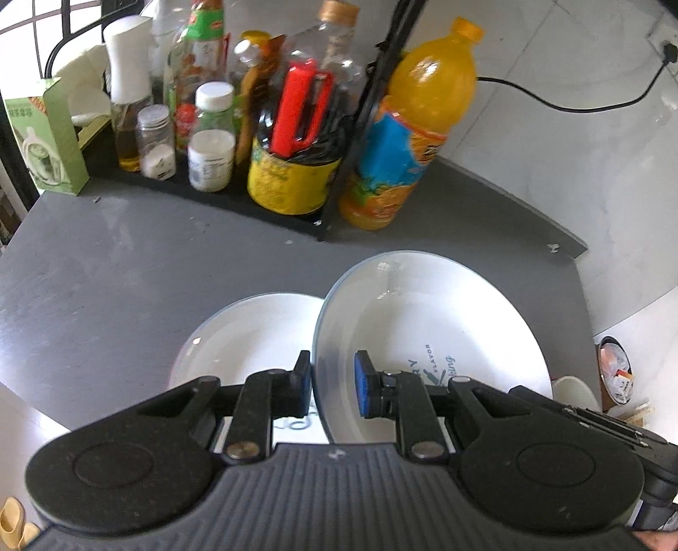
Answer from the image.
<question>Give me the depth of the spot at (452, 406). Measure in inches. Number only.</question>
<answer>3.4</answer>
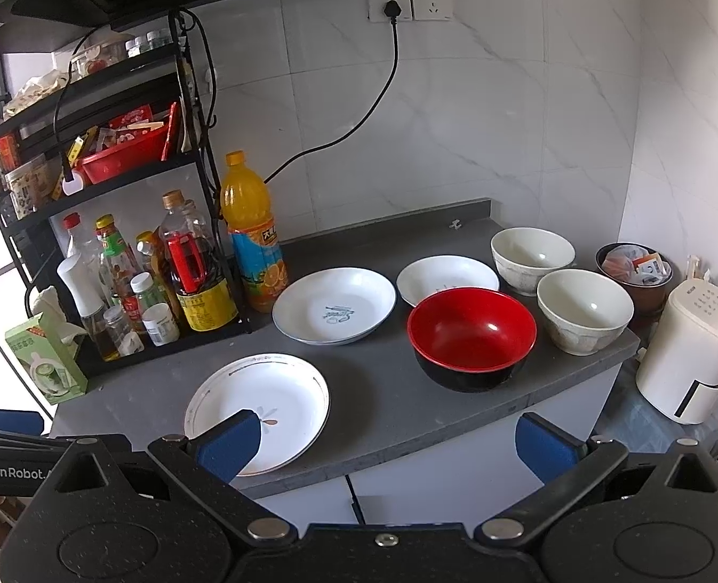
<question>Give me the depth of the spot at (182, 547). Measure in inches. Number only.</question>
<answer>1.8</answer>
